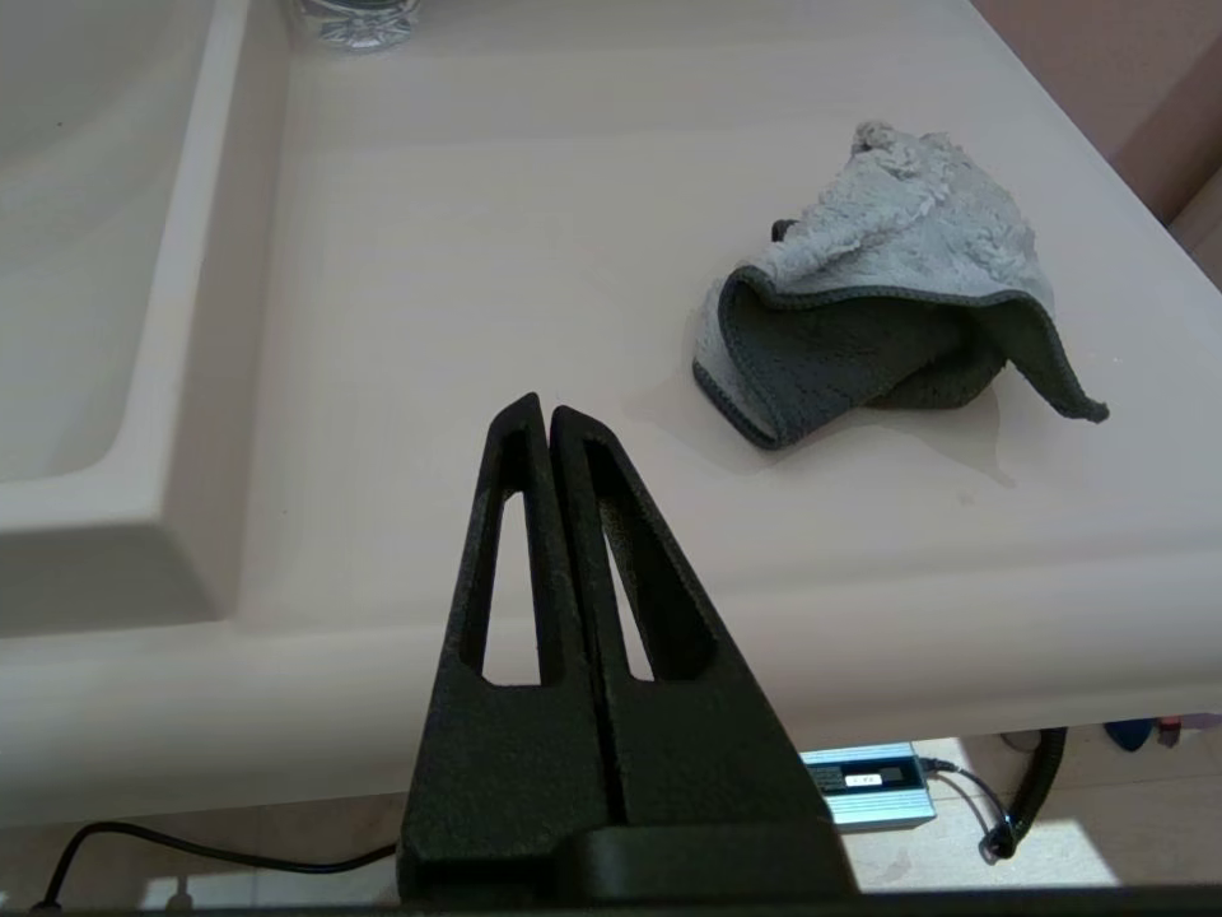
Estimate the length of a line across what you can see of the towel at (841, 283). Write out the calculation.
True span ~ 10.6 cm
Edges: (707, 295), (1038, 266)
Span in pixels = sqrt((1038 - 707)**2 + (295 - 266)**2) = 332 px
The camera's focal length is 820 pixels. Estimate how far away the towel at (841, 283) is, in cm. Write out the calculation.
Distance from the camera = focal length * true span / span in pixels = 820 * 10.6 / 332 = 26.2 cm
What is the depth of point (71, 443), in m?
0.30
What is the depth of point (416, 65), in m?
0.39
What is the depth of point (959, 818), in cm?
89.7
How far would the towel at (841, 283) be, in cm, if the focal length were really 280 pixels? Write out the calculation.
Distance from the camera = focal length * true span / span in pixels = 280 * 10.6 / 332 = 8.9 cm
